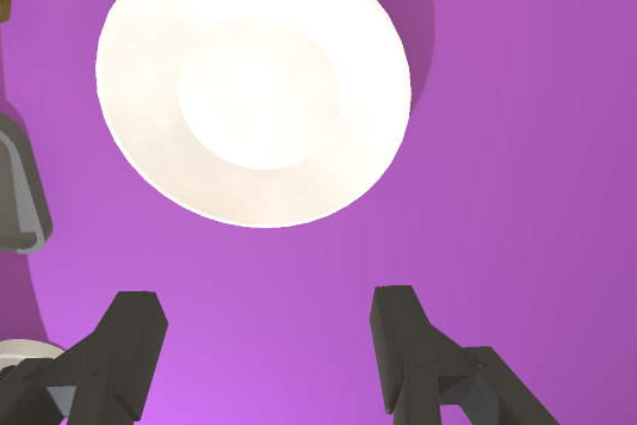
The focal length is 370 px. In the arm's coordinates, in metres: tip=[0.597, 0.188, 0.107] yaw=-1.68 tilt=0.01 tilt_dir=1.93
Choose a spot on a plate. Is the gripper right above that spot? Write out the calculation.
Plate: pixel (253, 81)
Going straight down, the gripper lands at: (283, 94)
Gap right in the picture: about -0.018 m
Gap up in the picture: about 0.008 m
Picture right, in the arm's axes = (cos(yaw), sin(yaw)) = (cos(-1.68), sin(-1.68)) = (-0.109, -0.994)
Picture up, in the arm's axes = (-sin(yaw), cos(yaw)) = (0.994, -0.109)
Move = gap right * picture right + gap up * picture up = -0.018 * (-0.109, -0.994) + 0.008 * (0.994, -0.109) = (0.010, 0.017) m
Target = tip + move = (0.597, 0.188) + (0.010, 0.017) = (0.607, 0.205) m
Length of the move = sqrt(0.010^2 + 0.017^2) = 0.01972 m
Lined up (within 0.02 m)? 0.01972 < 0.02, so yes
